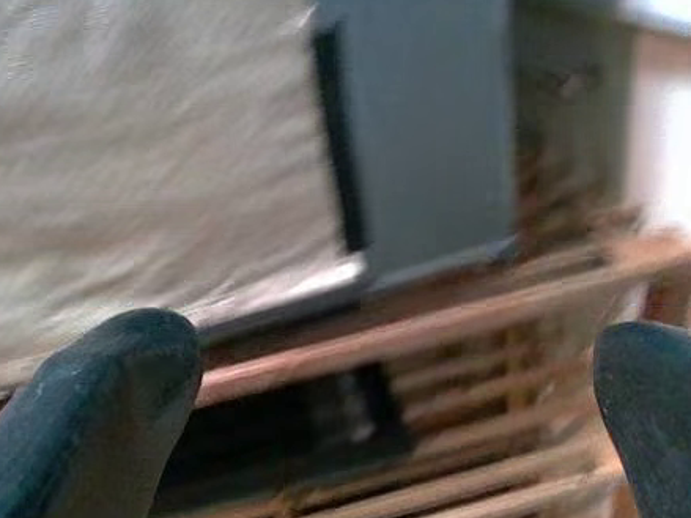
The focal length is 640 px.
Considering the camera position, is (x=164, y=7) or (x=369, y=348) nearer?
(x=164, y=7)

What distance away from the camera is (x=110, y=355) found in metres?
0.076

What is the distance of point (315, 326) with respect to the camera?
0.385 m

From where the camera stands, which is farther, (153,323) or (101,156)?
(101,156)

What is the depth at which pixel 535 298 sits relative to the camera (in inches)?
16.13

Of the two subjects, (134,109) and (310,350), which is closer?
(134,109)

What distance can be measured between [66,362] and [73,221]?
10.54 inches

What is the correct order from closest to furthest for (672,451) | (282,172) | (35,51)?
(672,451), (35,51), (282,172)

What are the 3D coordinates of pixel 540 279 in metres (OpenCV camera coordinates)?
(0.128, 0.014, 0.424)

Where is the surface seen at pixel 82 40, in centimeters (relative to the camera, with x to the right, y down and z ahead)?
(-11.5, -9.6, 28.4)

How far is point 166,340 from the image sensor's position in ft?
0.293

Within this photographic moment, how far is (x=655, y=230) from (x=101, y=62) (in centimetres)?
32.4

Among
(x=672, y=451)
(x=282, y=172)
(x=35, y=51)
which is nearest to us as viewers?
(x=672, y=451)

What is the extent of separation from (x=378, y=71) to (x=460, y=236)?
0.116 meters

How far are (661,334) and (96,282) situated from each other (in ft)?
1.002

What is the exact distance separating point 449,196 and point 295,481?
0.271 metres

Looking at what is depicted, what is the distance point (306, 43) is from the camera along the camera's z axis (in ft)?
1.019

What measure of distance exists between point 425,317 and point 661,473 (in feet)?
1.037

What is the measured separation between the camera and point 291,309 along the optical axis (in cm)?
37.5

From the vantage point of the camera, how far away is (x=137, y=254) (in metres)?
0.338

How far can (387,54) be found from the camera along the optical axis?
0.326 meters

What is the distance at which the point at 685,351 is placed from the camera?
83 mm

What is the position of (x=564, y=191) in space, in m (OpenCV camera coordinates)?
(0.157, -0.048, 0.467)
